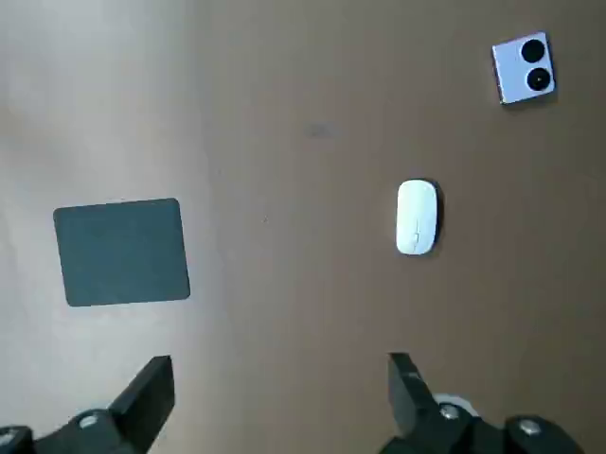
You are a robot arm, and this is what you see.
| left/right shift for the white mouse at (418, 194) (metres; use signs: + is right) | 0.175 |
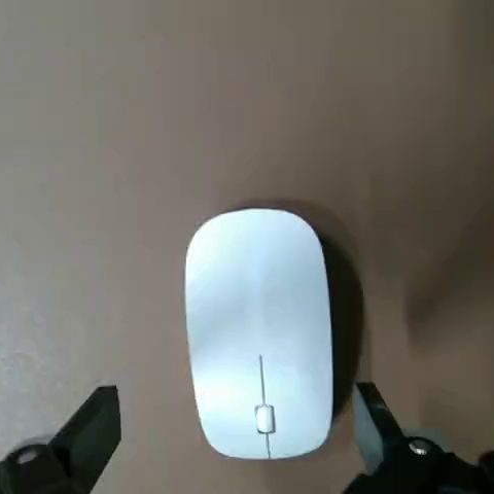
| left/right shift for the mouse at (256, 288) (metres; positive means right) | 0.007 |
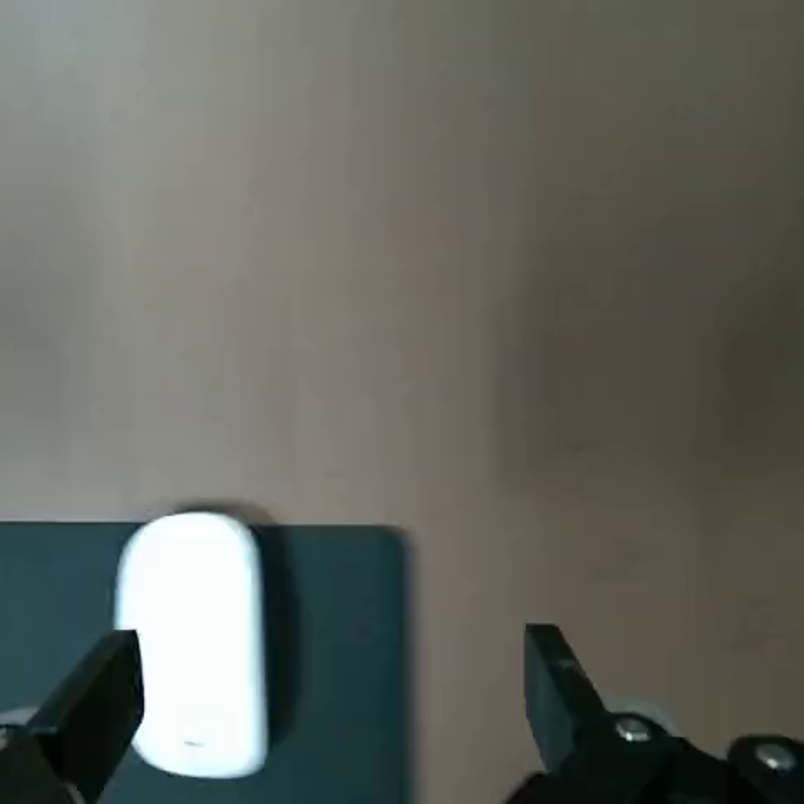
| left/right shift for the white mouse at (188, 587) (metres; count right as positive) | -0.069 |
